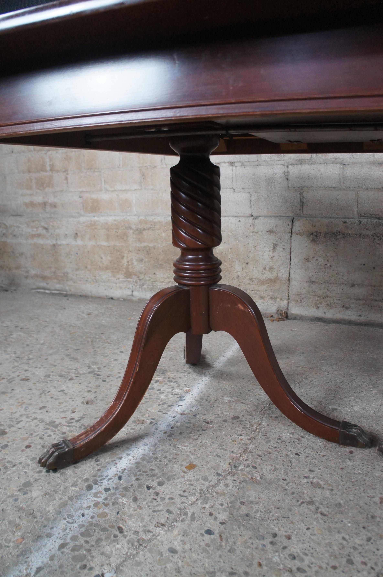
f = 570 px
(1) how long is the thing, the pedestal base
Solution: 0.69 metres
(2) How far is the curved cabriole leg at (134, 378) to the paw foot cap at (57, 455)?
Solution: 0.22 metres
(3) What's the camera depth reading for the pedestal base?
Solution: 1.22 metres
(4) Does the paw foot cap at (57, 455) measure less than 0.06 metres from side to side? (yes/no)
Solution: yes
